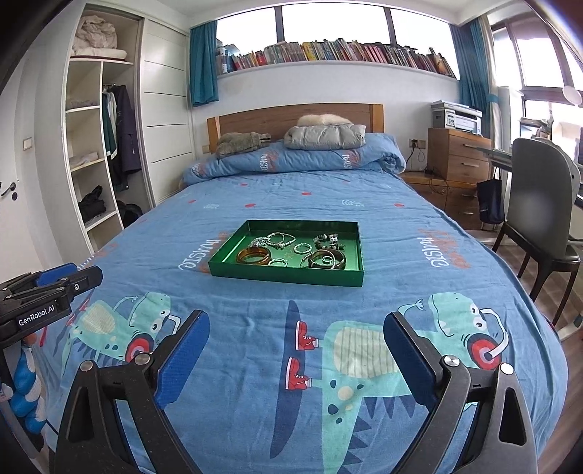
Which is farther away in this picture, the spot at (349, 267) or the spot at (353, 238)?
Answer:
spot at (353, 238)
What's the z-distance of the spot at (154, 289) from the camera? Measure in centimeters. Digits only.
Answer:
40.9
the spot at (287, 109) further than 330 centimetres from cam
Answer yes or no.
Answer:
no
The spot at (349, 239) is how far from the camera? Measure in centimeters. Digits only.
Answer:
54.0
Calculate the distance from the spot at (260, 83) to the spot at (349, 239). Measure in centimeters. Digits only.
Answer:
183.1
Please tell me the depth of the spot at (382, 131) as seen from the camera. Measure in centimeters. Digits only.
Answer:
160.6
Does the spot at (260, 83) sit beyond the 330 centimetres mark from the camera? Answer yes or no.
Answer:
no
